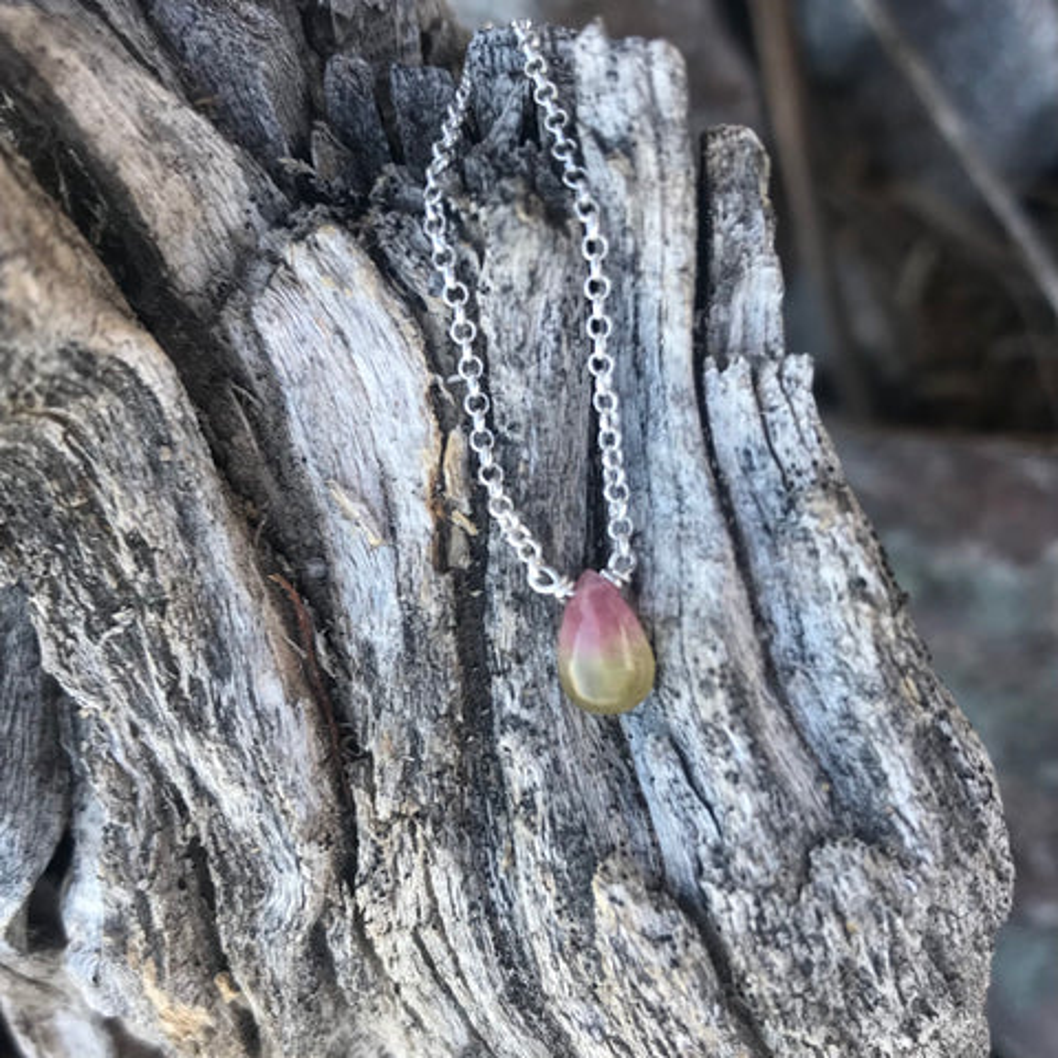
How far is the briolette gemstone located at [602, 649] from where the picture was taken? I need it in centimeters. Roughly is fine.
Approx. 13 cm
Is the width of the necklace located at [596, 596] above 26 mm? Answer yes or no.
No
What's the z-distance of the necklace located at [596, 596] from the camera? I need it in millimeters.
Approx. 138 mm
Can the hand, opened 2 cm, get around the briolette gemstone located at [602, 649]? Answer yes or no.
Yes
